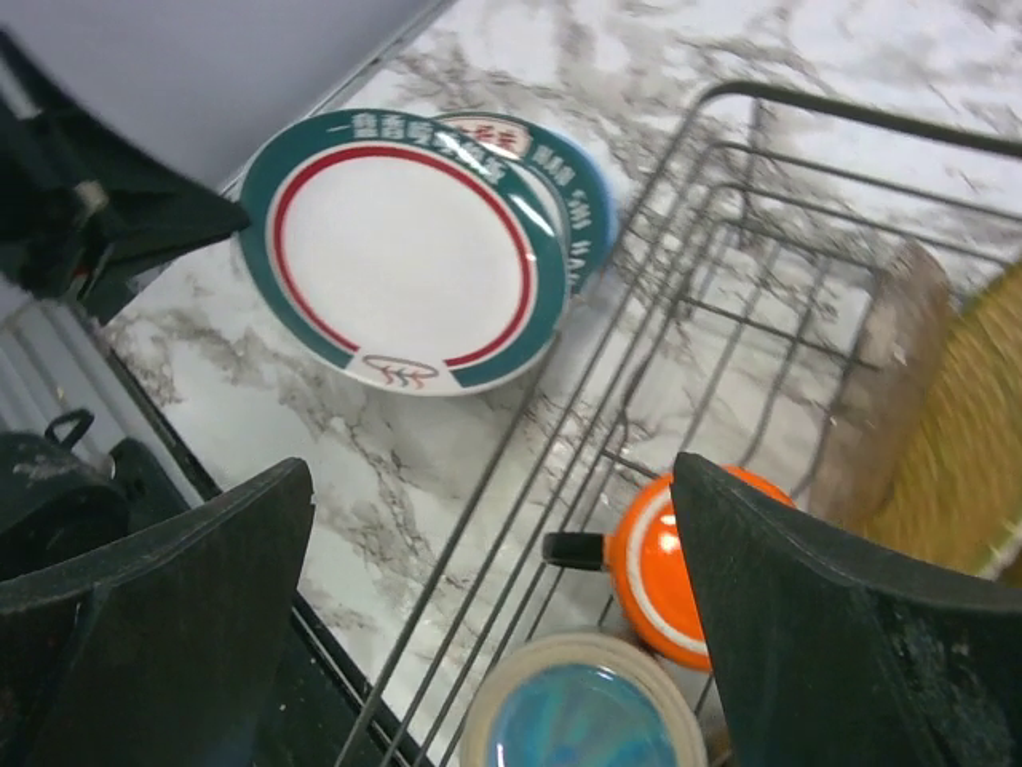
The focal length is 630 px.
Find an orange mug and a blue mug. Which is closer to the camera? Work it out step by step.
Orange mug: at (653, 564), depth ≈ 25.1 cm
Blue mug: at (583, 719), depth ≈ 21.2 cm
Comparison: 21.2 < 25.1
Answer: blue mug
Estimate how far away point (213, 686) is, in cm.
9.7
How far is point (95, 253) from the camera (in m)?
0.262
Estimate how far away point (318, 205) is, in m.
0.356
